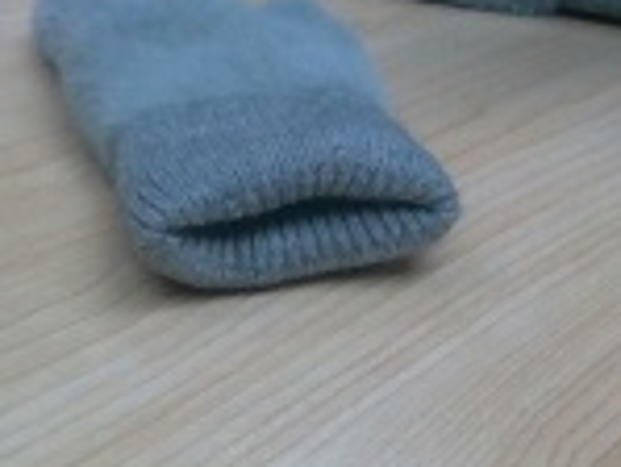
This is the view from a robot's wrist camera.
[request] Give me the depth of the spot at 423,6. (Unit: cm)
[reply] 43.4 cm
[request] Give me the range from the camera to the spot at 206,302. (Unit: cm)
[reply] 22.4 cm
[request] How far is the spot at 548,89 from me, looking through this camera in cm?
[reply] 35.0 cm
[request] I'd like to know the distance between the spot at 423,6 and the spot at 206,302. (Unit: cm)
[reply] 25.6 cm
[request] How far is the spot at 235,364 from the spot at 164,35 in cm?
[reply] 14.3 cm
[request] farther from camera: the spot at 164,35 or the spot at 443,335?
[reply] the spot at 164,35
